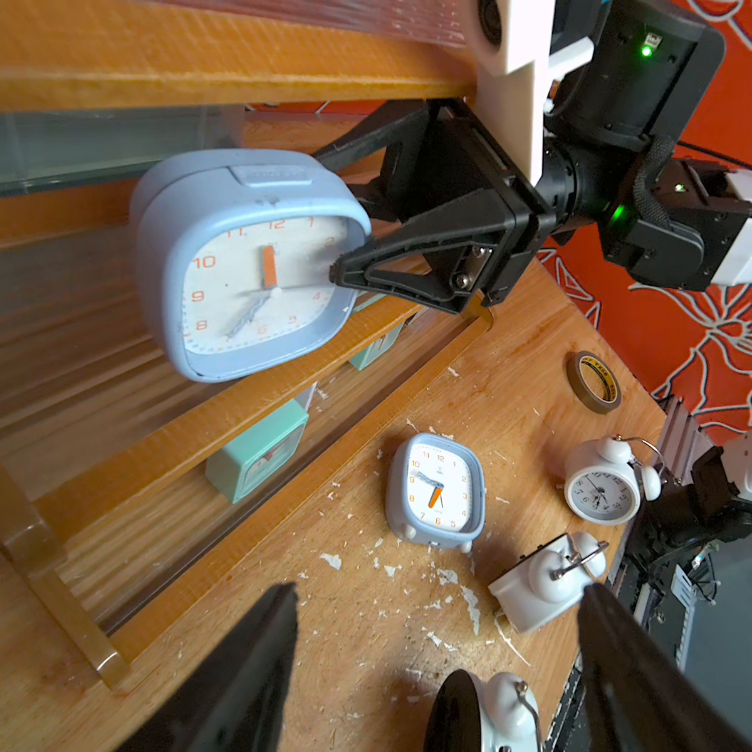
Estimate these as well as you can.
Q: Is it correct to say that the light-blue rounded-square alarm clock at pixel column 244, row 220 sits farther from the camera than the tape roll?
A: No.
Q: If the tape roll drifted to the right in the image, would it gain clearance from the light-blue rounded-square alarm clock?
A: Yes.
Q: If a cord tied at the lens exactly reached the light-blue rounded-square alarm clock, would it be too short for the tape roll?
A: Yes.
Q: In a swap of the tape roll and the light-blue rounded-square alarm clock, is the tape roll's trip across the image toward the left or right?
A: Left.
